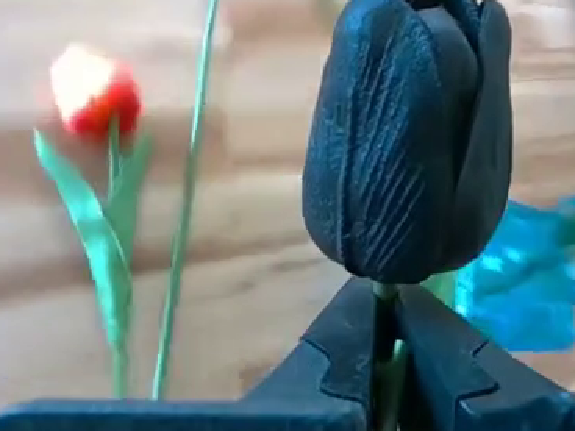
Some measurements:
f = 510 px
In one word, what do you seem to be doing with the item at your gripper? Holding
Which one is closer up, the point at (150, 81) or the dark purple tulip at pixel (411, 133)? dark purple tulip at pixel (411, 133)
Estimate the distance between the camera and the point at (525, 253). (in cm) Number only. 21.2
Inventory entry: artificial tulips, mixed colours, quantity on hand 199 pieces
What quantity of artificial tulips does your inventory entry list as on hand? 199 pieces
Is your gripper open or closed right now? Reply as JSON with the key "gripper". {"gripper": "closed"}
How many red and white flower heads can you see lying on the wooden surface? There is one red and white flower head on the surface.
